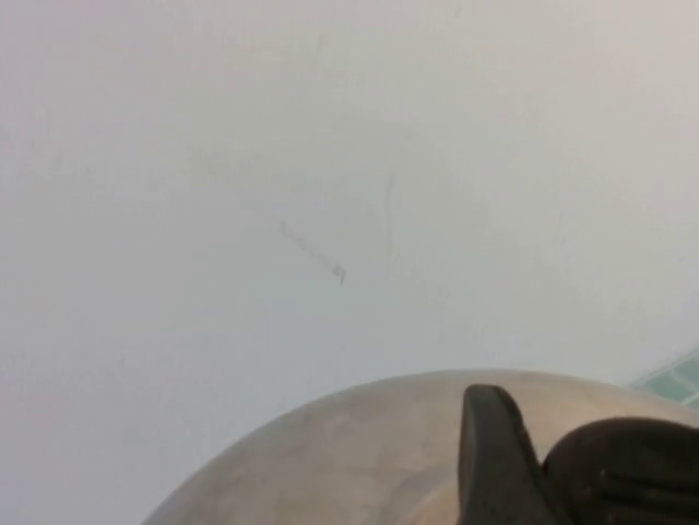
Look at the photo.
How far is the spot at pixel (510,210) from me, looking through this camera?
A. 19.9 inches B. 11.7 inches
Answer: A. 19.9 inches
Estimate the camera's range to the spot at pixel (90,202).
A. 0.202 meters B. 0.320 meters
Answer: B. 0.320 meters
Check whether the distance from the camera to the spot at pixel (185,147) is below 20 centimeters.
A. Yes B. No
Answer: B. No
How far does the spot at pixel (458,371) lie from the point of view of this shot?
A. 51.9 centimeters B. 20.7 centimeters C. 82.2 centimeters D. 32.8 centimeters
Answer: A. 51.9 centimeters
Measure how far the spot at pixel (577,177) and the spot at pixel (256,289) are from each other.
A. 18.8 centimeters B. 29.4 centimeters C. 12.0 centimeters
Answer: B. 29.4 centimeters
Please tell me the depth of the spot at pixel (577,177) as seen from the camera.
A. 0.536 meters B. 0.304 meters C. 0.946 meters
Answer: A. 0.536 meters
